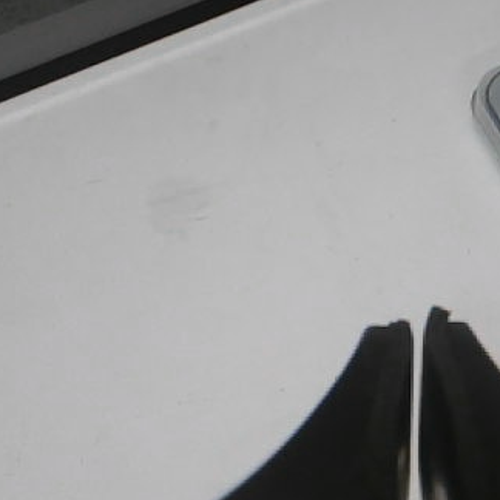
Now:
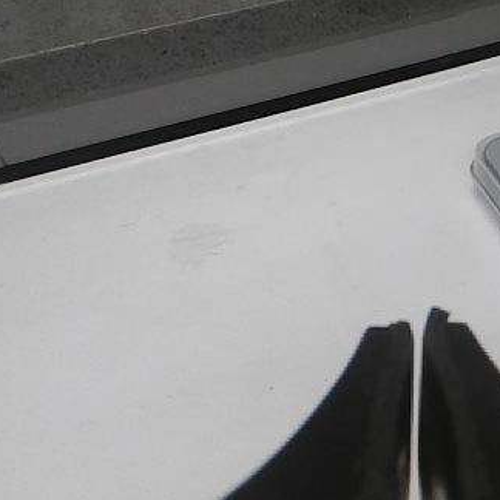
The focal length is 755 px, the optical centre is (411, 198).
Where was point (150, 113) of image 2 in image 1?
[92, 29]
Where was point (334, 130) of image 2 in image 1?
[309, 33]
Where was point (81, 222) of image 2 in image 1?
[43, 181]
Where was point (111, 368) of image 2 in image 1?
[114, 371]
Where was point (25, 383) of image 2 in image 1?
[30, 394]
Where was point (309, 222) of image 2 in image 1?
[295, 173]
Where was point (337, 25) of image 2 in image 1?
out of view
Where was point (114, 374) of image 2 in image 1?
[119, 379]
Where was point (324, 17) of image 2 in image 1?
out of view
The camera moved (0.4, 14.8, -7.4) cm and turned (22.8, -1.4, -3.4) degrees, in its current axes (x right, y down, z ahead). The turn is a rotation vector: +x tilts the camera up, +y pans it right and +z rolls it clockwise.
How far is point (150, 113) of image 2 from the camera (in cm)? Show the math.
In image 1: (92, 29)
Lens distortion: small
With the camera's turn undone = (92, 29) rotated by (-22.8, 1.4, 3.4) degrees = (119, 316)
Disparity in y = 316 - 113 = 203 px
Pixels from centre = 316 - 198 = 118 px
Depth = (focal length · move down - pixels from centre · move ahead) / disparity = (755 · 14.8 - 118 · (-7.4)) / 203 = (11174 - (-873.2)) / 203 = 12047.2 / 203 = 59.3 cm
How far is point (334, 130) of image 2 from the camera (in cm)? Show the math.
In image 1: (309, 33)
Lens distortion: small
With the camera's turn undone = (309, 33) rotated by (-22.8, 1.4, 3.4) degrees = (330, 332)
Disparity in y = 332 - 130 = 202 px
Pixels from centre = 332 - 198 = 134 px
Depth = (focal length · move down - pixels from centre · move ahead) / disparity = (755 · 14.8 - 134 · (-7.4)) / 202 = (11174 - (-991.6)) / 202 = 12165.6 / 202 = 60.2 cm
